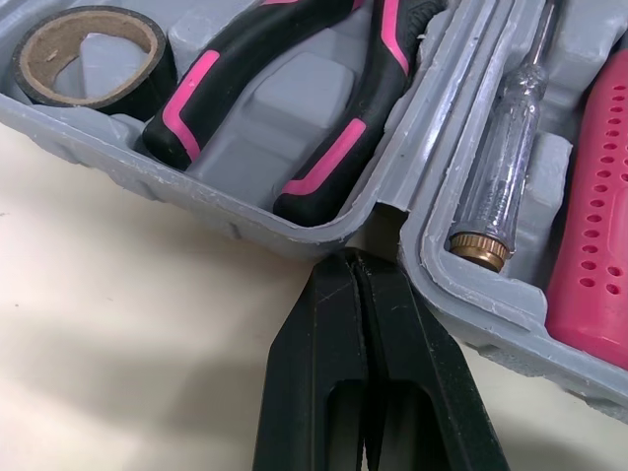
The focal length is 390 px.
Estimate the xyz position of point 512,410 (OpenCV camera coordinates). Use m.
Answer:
(0.044, 0.039, 0.086)

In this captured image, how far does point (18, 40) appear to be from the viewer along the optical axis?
0.358 ft

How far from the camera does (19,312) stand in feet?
0.307

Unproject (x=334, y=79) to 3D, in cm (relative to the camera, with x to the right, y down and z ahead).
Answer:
(0.6, -4.5, 11.3)

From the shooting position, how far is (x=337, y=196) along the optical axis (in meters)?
0.095

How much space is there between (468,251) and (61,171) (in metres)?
0.106

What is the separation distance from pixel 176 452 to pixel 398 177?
3.07 inches

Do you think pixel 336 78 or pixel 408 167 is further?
pixel 336 78

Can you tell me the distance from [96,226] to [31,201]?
0.74 inches

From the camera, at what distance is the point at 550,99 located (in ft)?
0.392

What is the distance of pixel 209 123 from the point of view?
10.6cm

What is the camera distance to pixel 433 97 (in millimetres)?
105

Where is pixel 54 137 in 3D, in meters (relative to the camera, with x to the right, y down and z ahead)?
(-0.063, -0.024, 0.094)

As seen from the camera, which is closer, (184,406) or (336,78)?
(184,406)

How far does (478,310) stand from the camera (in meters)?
0.078

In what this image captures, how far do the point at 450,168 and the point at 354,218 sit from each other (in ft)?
0.095

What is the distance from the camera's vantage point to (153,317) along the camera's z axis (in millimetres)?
95

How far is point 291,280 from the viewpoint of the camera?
94mm

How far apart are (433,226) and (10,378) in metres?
0.101

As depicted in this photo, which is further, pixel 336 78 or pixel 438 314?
pixel 336 78

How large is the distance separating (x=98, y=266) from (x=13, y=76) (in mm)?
58
